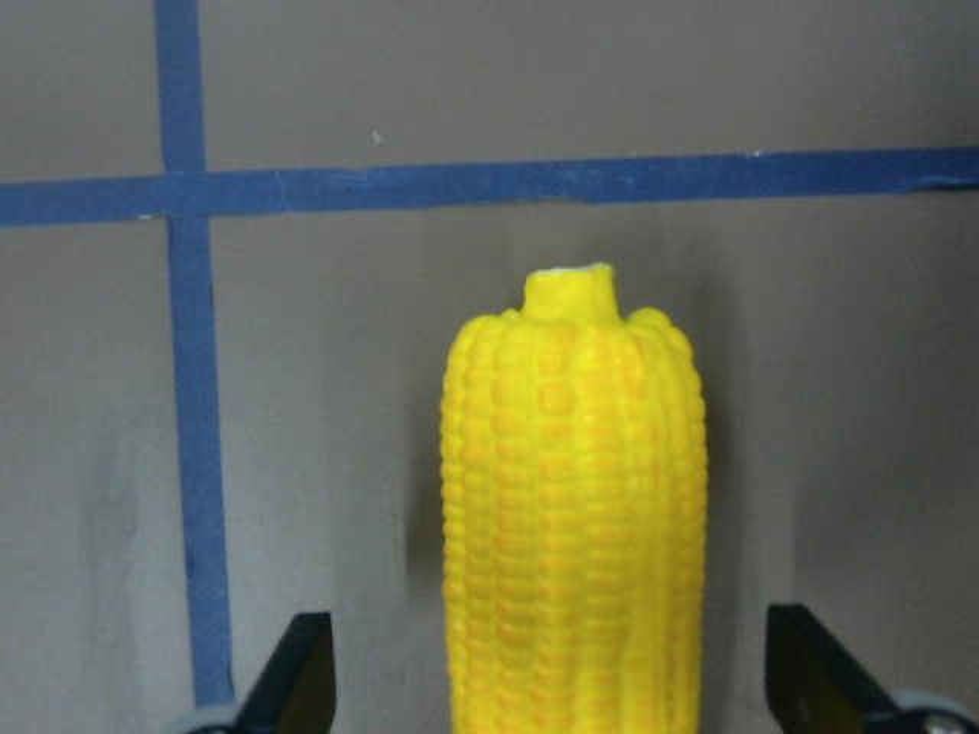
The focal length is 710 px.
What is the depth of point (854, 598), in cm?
16.7
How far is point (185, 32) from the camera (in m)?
0.16
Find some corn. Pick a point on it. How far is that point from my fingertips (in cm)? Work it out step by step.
Where the fingertips would meet: pixel (545, 625), depth ≈ 16.0 cm
Corn: pixel (575, 454), depth ≈ 12.1 cm
Forward = object depth - fingertip depth = 12.1 - 16.0 = -3.9 cm
Right of the fingertips ≈ 0.2 cm
Down from the fingertips ≈ -4.3 cm
Straight-line distance = sqrt(forward^2 + right^2 + down^2) = sqrt((-3.9)^2 + 0.2^2 + (-4.3)^2) = 5.8 cm
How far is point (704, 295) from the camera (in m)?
0.16
